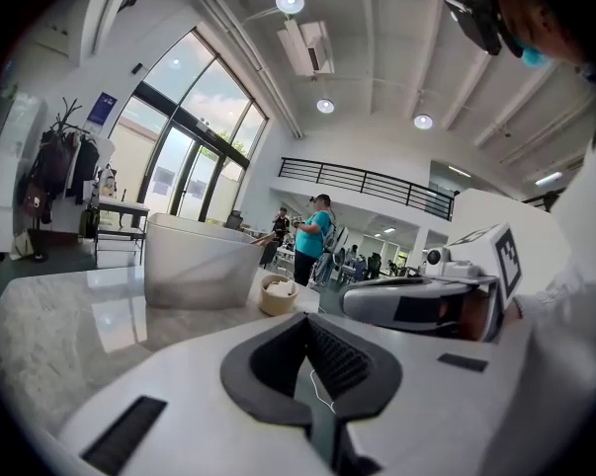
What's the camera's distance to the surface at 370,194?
Relative to the camera, the surface at 370,194 sits at a depth of 4.5 m.
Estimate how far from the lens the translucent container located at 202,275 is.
The distance from the camera to the translucent container located at 202,275 is 0.4 m.
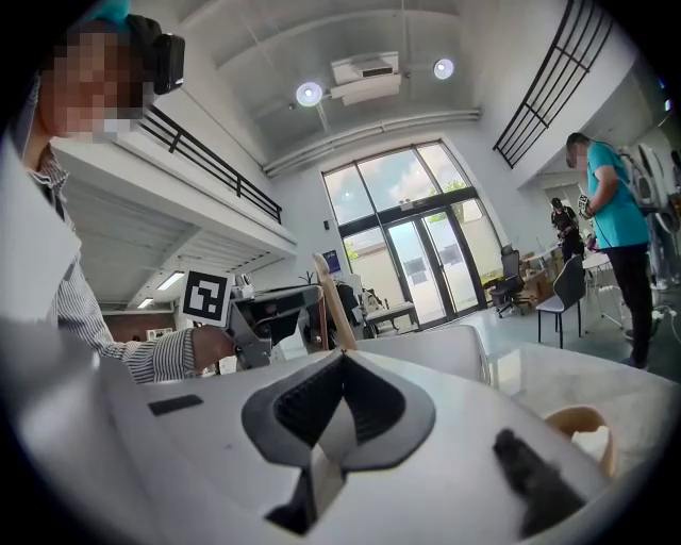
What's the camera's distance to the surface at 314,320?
Relative to the camera, the surface at 314,320 sits at a depth of 2.6 m.
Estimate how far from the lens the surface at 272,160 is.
The distance from the camera to the surface at 272,160 is 3.8 m.
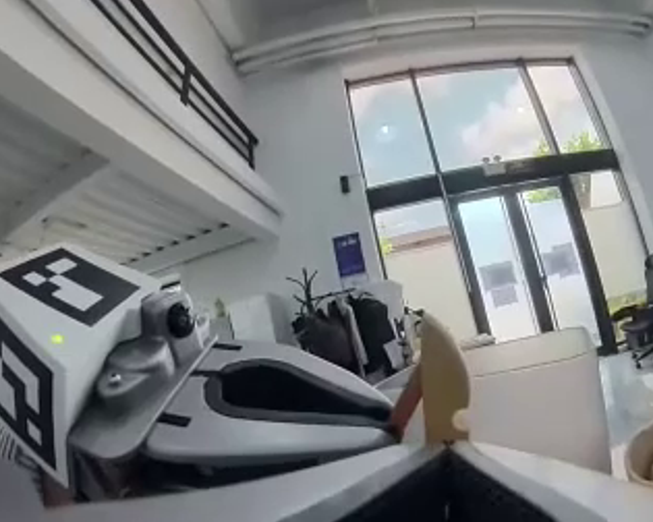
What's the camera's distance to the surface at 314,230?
Relative to the camera, the surface at 314,230 sits at a depth of 3.8 m.
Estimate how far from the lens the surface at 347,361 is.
The distance from the camera to the surface at 347,361 is 2.8 m.
